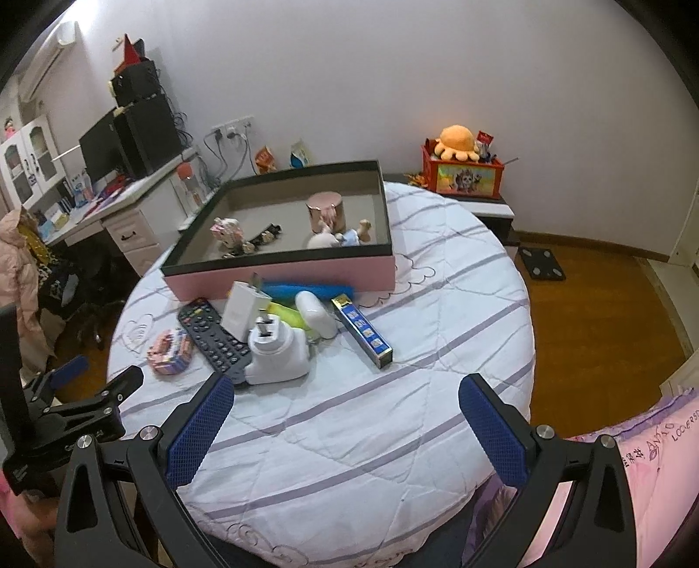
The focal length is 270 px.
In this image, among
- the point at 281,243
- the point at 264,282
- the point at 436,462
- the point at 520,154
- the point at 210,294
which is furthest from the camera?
the point at 520,154

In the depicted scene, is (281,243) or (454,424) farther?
(281,243)

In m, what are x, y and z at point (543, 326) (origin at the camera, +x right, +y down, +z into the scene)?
(0.913, 0.123, 0.989)

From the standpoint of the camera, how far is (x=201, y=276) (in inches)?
11.17

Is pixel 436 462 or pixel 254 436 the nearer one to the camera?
pixel 436 462

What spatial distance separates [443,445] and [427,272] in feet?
0.616

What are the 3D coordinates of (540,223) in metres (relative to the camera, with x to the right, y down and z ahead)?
(1.183, -0.460, 1.263)

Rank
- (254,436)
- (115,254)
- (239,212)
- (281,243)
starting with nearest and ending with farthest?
(254,436) → (281,243) → (239,212) → (115,254)

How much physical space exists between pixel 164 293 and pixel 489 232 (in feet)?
1.571

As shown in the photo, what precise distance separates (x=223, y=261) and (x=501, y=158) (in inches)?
53.55

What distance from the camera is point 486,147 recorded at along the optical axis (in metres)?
0.958

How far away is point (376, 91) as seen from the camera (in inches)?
35.65

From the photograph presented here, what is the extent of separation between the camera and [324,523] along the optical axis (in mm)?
144

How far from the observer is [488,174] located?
907mm

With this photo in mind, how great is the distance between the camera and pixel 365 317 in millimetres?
244

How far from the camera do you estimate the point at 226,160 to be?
1186mm

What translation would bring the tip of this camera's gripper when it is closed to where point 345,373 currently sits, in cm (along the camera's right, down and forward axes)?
(0.0, 2.7, 9.8)

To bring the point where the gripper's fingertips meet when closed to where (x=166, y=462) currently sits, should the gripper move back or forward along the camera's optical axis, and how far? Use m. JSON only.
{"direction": "back", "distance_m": 0.074}

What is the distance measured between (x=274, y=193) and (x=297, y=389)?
360 millimetres

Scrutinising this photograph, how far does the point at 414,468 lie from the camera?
16.5 cm

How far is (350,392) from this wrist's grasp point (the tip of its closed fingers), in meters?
0.094

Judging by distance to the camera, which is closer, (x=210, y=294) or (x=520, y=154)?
(x=210, y=294)

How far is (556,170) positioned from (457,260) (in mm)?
1384

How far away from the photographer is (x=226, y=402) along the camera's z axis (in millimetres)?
98

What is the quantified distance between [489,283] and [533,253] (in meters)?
1.405

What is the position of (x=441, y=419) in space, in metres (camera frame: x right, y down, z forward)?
(0.076, 0.094, 0.187)

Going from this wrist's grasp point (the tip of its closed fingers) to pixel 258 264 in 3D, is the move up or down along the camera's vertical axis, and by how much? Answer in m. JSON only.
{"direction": "up", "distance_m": 0.074}
